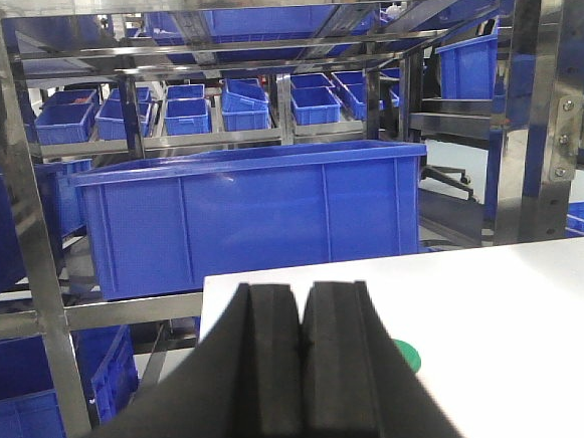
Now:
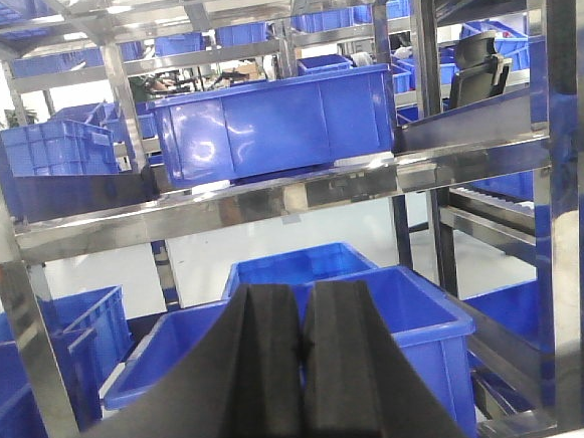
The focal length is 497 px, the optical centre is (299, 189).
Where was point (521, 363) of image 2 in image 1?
[466, 227]
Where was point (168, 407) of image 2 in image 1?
on the gripper
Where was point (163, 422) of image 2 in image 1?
on the gripper
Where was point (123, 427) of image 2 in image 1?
on the gripper
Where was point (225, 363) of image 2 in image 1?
on the gripper
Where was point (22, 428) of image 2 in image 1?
out of view
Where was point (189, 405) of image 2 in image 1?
on the gripper
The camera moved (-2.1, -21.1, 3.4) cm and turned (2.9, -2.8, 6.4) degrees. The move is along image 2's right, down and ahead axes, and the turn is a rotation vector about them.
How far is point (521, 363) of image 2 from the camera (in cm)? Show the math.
In image 1: (466, 227)
Lens distortion: small
Corrected for the turn = (466, 227) rotated by (-2.9, 2.8, -6.4) degrees = (499, 233)
Disparity in y = 233 − 363 = -130 px
Pixels from centre = 233 − 189 = 44 px
Depth = (focal length × move down − pixels from centre × move ahead) ÷ disparity = (497 × (-21.1) − 44 × 3.4) ÷ (-130) = (-10486.7 − 149.6) ÷ (-130) = -10636.3 ÷ (-130) = 81.8 cm
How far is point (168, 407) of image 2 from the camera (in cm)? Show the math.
In image 1: it moves with the camera, so can't triangulate
Estimated depth ≈ 7.2 cm
